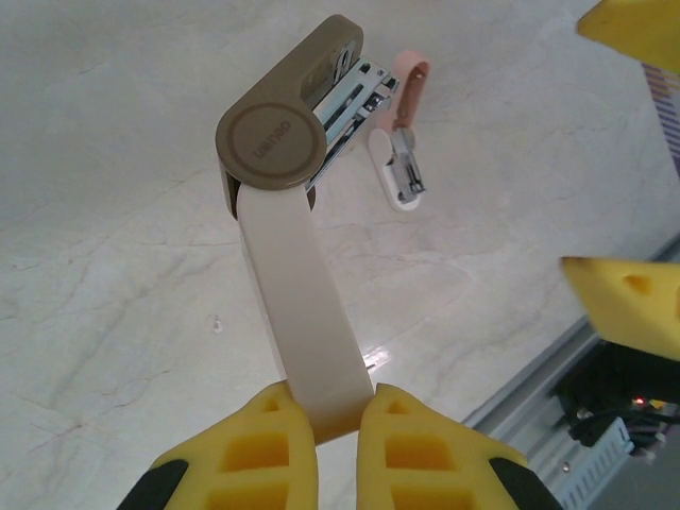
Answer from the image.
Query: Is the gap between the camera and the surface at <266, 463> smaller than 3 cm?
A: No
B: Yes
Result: A
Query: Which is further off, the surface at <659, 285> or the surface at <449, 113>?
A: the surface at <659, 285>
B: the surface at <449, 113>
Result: B
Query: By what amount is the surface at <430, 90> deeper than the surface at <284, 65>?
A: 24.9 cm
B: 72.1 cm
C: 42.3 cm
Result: A
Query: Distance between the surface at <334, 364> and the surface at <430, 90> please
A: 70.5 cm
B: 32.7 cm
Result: B
